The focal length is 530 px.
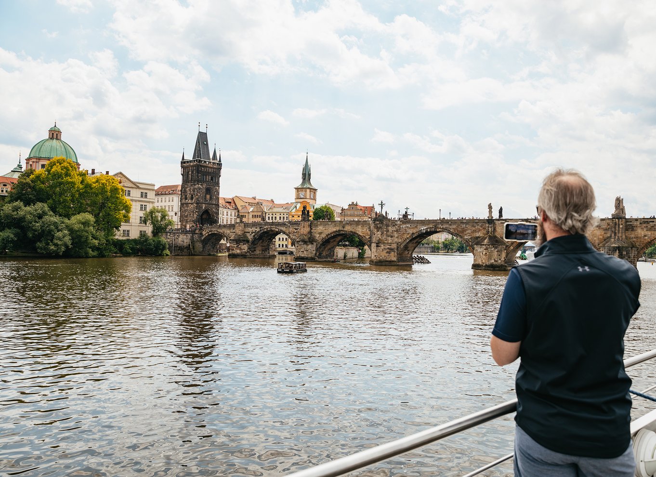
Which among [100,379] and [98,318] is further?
[98,318]

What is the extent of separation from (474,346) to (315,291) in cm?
1547

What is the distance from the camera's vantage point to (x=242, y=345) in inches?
559

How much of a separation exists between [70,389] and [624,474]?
10242mm

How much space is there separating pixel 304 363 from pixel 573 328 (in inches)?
422

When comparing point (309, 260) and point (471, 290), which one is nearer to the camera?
point (471, 290)

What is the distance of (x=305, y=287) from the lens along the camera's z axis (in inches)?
1254

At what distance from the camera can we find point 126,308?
20.5m

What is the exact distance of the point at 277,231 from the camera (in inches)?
3137

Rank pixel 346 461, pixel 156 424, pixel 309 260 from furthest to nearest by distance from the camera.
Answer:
pixel 309 260 → pixel 156 424 → pixel 346 461

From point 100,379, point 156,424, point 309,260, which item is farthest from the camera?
point 309,260

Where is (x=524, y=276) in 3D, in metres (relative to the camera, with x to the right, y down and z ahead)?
(0.84, 0.16, 2.23)

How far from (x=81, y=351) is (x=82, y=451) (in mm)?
6135

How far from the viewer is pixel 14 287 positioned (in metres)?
26.0

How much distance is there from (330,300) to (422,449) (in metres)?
17.5

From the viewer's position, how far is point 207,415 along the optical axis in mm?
8984

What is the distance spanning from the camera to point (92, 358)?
12.4 m

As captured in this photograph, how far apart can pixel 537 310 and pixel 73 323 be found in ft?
57.0

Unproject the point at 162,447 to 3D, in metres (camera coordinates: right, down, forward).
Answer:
(-2.43, 3.06, 7.70)

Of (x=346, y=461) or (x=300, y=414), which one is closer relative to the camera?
(x=346, y=461)

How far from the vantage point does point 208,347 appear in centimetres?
1391

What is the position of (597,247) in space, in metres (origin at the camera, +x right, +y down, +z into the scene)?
(24.44, 0.81, 47.53)

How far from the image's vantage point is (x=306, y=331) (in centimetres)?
1656
